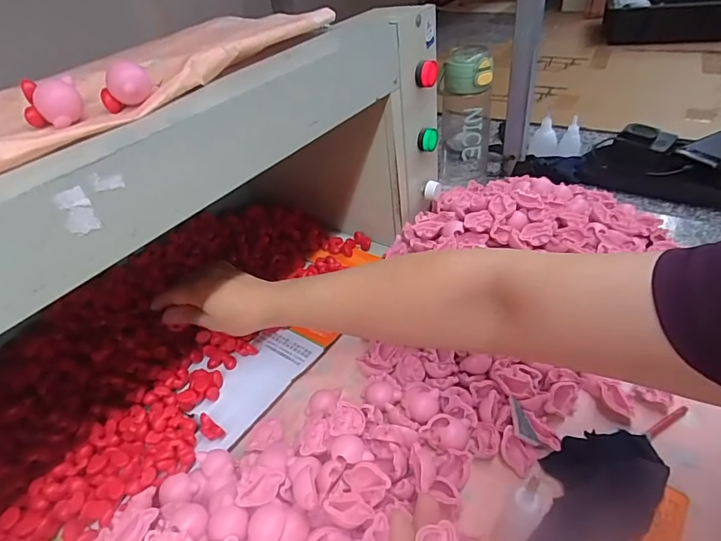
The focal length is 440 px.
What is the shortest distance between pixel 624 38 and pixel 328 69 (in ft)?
3.315

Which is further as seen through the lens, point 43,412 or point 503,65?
point 503,65

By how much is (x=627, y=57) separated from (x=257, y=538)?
3.997ft

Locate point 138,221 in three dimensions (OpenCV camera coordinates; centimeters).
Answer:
(-13.9, -3.0, 26.8)

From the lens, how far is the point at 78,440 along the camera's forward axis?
0.381 m

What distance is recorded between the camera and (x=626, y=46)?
1056 mm

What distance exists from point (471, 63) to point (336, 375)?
0.428m

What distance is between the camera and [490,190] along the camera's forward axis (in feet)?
1.856

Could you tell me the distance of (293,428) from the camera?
0.405 m

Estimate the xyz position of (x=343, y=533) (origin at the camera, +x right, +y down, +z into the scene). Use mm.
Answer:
(-12, 175, 291)

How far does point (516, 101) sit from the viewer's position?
653 mm

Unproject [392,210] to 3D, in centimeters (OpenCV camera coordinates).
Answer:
(3.9, -7.4, 53.5)

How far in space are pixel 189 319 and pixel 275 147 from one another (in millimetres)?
200

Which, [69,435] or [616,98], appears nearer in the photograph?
[69,435]

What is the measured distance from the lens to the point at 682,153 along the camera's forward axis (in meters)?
0.652

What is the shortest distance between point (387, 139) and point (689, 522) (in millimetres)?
409

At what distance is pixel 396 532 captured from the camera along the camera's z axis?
23.9cm

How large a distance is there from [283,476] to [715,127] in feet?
2.920

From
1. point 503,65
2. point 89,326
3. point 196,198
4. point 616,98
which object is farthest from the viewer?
point 503,65

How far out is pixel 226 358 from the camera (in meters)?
0.458

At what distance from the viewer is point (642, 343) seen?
26.2cm

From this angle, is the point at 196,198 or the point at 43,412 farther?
the point at 43,412

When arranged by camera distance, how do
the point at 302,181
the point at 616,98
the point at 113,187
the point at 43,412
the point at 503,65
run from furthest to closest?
the point at 503,65
the point at 616,98
the point at 302,181
the point at 43,412
the point at 113,187
